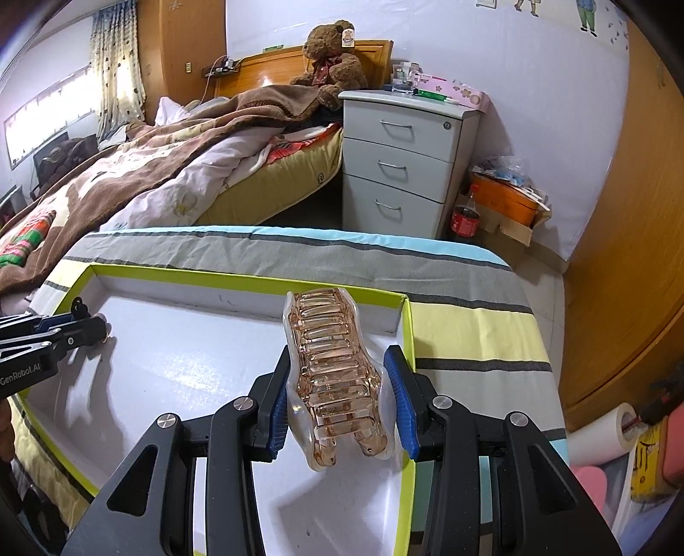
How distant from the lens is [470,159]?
2.947 feet

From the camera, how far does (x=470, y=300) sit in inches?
7.24

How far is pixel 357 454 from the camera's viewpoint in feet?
0.368

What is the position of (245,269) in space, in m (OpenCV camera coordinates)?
(-0.076, -0.015, 0.204)

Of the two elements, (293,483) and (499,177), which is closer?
(293,483)

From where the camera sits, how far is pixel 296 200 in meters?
0.812

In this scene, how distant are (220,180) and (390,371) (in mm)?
639

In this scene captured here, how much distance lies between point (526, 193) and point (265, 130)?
0.965 metres

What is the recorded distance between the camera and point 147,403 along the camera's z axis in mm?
120

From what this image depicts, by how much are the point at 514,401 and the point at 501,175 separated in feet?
3.382

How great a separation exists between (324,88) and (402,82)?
0.283 metres

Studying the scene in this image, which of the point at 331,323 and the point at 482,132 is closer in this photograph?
the point at 331,323

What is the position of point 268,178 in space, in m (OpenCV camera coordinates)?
(-0.207, -0.314, 0.700)

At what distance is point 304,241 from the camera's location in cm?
22.7

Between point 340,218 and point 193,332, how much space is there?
1043mm

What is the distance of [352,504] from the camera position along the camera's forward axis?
0.308 feet

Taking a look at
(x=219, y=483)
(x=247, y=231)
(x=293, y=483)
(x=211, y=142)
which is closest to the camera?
(x=219, y=483)

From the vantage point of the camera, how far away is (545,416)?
11.5 cm

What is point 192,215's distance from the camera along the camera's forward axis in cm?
51.4

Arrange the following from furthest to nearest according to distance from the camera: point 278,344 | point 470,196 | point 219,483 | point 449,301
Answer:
1. point 470,196
2. point 449,301
3. point 278,344
4. point 219,483

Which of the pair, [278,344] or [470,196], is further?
[470,196]

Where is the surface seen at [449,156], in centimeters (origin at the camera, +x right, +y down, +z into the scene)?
(31.5, -37.7, 64.7)

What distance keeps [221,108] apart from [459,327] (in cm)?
127.4
